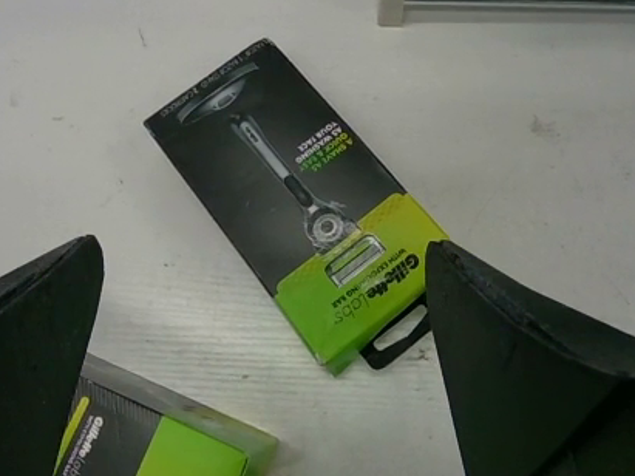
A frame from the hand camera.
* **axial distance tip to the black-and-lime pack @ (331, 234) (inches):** 4.4
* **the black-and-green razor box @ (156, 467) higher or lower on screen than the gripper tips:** lower
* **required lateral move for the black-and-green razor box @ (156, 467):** left
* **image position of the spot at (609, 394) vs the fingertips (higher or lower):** lower
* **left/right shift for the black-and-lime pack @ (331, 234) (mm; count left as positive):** -29
